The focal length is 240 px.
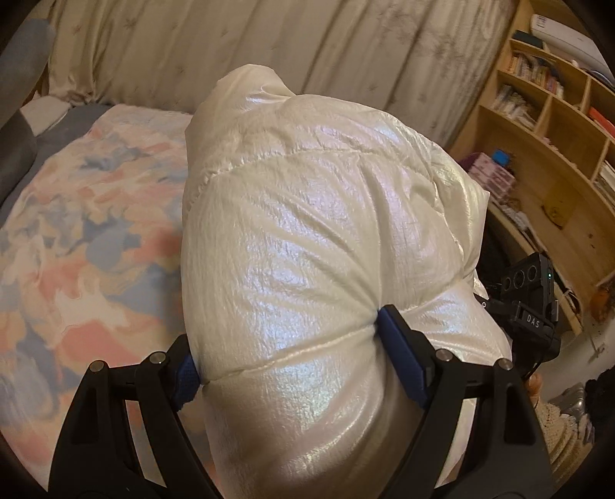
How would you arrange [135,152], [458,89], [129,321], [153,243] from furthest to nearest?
[458,89] → [135,152] → [153,243] → [129,321]

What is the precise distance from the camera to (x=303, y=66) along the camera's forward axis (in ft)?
3.155

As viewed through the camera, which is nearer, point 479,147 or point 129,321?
point 129,321

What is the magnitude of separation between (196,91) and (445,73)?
1445mm

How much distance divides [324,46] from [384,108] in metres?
0.532

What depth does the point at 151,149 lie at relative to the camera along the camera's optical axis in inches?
24.69

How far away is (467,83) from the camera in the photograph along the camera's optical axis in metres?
1.000

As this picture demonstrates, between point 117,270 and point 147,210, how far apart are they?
176mm

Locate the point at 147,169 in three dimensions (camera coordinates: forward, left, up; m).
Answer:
(0.553, 0.454, 0.210)

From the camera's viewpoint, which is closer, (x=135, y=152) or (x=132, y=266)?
(x=132, y=266)

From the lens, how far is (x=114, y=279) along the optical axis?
12.27 inches

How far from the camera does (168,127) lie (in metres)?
0.791

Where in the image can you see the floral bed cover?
(88, 230)

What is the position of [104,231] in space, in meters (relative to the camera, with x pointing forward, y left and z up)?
(0.359, 0.413, 0.021)

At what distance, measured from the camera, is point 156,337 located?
28.6 cm

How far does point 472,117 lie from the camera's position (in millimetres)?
1102

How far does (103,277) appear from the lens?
30.0 cm

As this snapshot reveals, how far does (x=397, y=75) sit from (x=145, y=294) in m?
1.532
